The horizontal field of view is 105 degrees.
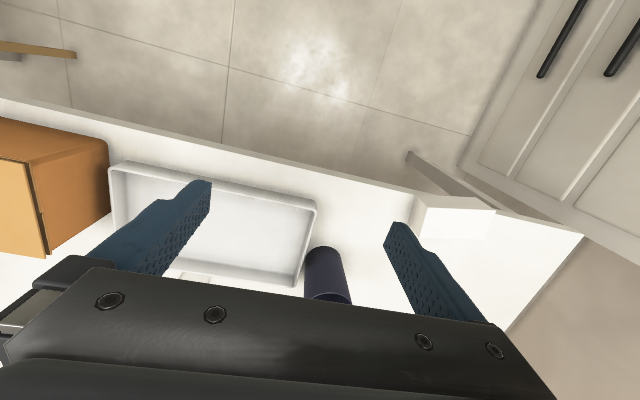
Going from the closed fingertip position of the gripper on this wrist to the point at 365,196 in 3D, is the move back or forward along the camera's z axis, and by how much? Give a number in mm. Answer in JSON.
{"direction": "forward", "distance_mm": 295}

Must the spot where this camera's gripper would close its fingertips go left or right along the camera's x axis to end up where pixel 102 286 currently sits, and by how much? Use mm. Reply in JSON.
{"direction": "left", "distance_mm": 37}

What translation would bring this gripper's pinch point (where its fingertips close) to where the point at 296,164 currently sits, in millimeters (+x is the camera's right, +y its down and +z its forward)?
(-32, -72, 280)

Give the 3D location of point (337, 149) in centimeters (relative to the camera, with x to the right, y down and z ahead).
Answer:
(8.2, -23.7, 115.8)

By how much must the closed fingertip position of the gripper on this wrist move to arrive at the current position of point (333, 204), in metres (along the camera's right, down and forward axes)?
(0.034, -0.002, 0.299)

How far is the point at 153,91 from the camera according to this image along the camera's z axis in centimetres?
101.2

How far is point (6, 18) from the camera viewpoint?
88.7cm

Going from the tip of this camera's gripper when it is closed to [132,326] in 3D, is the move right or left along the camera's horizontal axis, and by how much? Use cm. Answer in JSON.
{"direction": "left", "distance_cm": 2.6}

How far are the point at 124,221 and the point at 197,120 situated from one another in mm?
777

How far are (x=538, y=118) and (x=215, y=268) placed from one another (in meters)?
1.109

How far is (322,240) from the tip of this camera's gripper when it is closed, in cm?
33.8

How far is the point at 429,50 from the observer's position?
100.5 cm

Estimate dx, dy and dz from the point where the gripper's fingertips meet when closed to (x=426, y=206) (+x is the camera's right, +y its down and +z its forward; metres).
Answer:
(0.186, 0.001, 0.255)

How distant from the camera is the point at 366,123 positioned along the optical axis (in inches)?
43.88

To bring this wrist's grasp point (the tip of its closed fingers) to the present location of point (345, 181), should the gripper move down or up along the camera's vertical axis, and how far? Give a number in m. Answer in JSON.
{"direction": "up", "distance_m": 0.043}

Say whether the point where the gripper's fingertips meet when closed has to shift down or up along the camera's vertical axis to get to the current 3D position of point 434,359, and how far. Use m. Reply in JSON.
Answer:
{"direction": "down", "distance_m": 0.027}

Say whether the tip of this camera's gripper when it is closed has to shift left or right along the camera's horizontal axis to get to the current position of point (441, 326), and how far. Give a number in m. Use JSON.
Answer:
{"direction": "right", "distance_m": 0.043}

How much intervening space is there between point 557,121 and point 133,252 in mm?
1117

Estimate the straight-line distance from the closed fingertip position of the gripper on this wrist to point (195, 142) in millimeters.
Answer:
327

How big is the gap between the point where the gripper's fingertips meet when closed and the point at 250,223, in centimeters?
32.4
